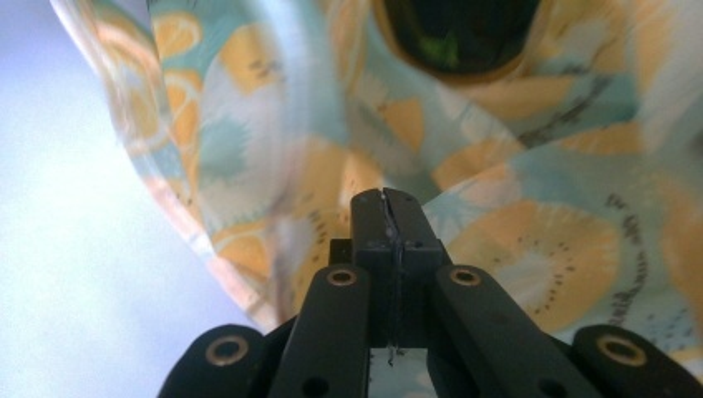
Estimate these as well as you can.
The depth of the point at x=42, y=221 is 5.8 inches.
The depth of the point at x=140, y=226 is 5.6 inches.
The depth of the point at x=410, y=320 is 3.1 inches.
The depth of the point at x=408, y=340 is 3.1 inches.
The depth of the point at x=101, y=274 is 5.4 inches.
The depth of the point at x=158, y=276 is 5.3 inches.
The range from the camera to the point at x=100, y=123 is 6.4 inches.
